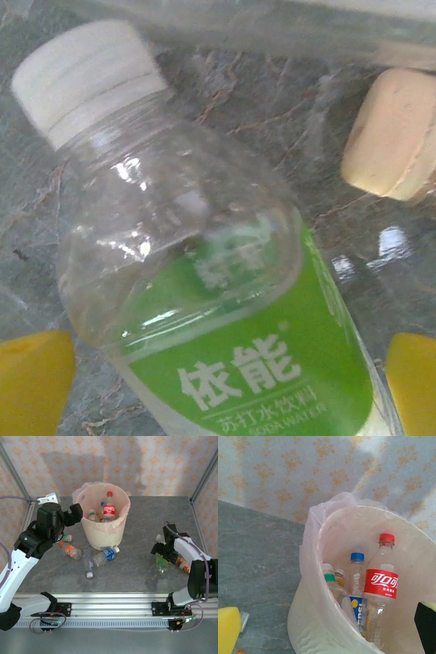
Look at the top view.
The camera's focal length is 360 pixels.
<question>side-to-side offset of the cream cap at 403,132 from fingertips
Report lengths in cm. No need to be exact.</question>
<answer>Right 4 cm.</answer>
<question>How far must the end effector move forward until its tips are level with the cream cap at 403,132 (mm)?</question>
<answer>12 mm.</answer>
